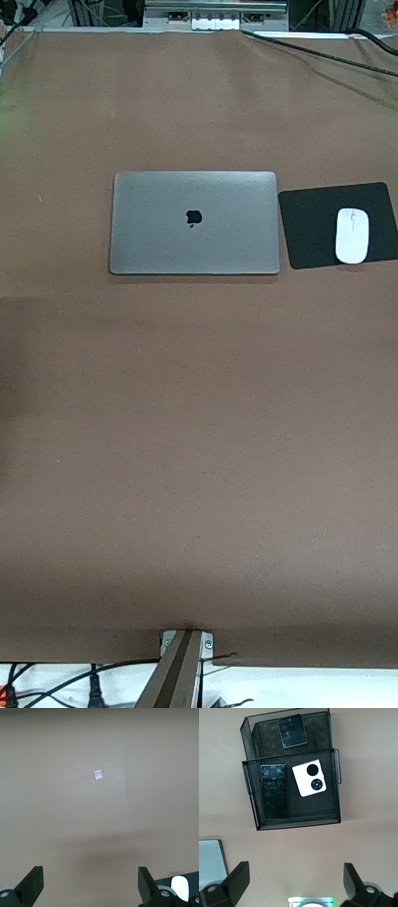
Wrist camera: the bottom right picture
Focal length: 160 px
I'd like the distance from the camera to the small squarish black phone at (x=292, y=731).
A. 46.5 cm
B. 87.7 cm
A
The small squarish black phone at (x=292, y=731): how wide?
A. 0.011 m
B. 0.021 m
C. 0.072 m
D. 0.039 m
C
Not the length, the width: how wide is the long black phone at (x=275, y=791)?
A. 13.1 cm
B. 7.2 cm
B
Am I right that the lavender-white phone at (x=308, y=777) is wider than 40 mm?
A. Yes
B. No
A
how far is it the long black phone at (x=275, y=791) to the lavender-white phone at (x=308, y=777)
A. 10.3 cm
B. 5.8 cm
A
